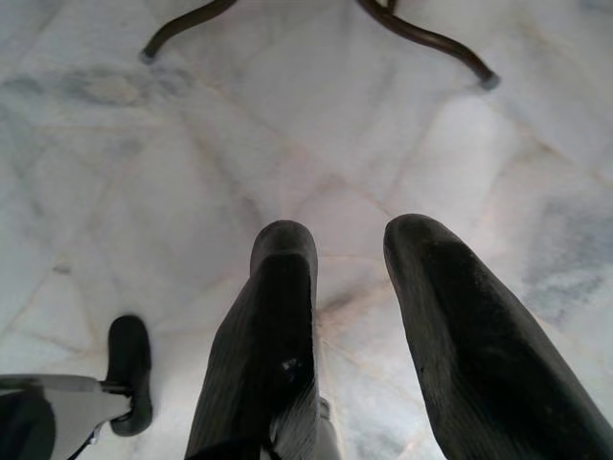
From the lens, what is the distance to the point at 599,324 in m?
0.62

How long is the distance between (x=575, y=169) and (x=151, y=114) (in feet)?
2.50

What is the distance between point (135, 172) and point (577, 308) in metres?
0.80

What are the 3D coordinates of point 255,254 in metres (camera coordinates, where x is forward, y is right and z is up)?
(0.085, -0.011, -0.006)

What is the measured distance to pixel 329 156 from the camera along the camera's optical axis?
0.69m

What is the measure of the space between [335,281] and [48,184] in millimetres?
560

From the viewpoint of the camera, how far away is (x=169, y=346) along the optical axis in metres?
0.66

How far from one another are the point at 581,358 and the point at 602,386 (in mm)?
52

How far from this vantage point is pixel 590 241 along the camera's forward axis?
0.64 m

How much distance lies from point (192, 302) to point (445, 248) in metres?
0.64

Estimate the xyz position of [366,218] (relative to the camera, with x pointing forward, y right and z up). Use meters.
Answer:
(0.671, 0.106, 0.013)

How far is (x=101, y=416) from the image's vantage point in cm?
48.7

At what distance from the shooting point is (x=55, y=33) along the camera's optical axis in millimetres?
786

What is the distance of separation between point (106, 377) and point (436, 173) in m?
0.65

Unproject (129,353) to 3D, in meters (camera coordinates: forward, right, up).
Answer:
(0.631, -0.289, -0.208)

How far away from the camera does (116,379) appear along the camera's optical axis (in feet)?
1.97

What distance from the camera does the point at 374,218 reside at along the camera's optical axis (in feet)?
2.20

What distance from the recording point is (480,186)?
0.66 m
